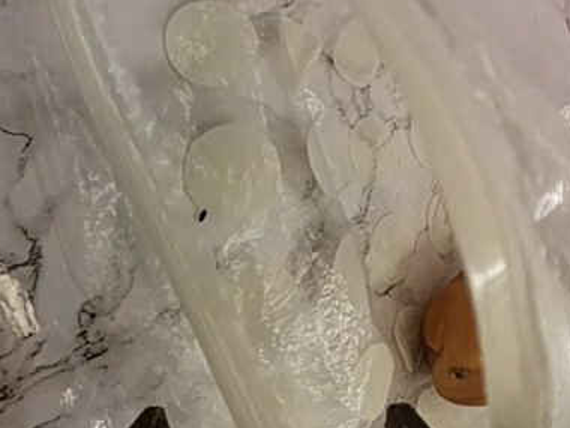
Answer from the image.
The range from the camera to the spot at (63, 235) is 12.2 centimetres.
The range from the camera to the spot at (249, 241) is 16.1 centimetres.
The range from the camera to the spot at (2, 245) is 11.1 centimetres.
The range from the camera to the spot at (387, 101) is 21.5 centimetres.
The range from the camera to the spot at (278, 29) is 17.5 centimetres.
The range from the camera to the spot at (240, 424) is 15.0 centimetres.
